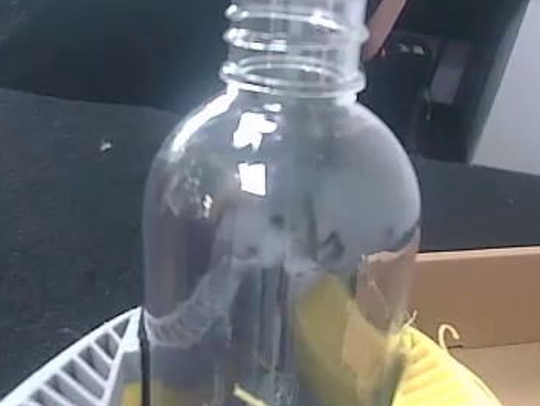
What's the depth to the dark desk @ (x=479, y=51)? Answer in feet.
approximately 6.6 ft

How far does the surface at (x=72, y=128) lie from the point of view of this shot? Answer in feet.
approximately 1.4 ft

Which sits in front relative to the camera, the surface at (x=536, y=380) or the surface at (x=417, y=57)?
the surface at (x=536, y=380)

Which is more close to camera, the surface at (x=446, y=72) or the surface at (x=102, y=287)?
the surface at (x=102, y=287)

